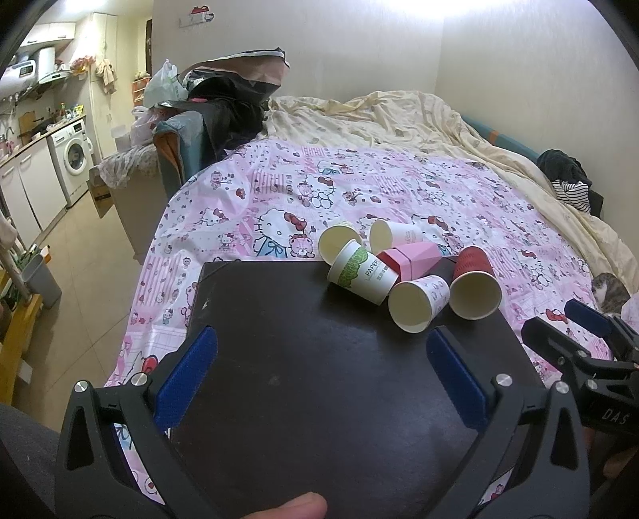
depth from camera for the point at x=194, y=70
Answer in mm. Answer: 903 mm
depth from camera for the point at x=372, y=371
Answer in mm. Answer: 265 mm
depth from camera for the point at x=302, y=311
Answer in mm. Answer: 325 mm
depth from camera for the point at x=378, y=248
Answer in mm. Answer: 426 mm
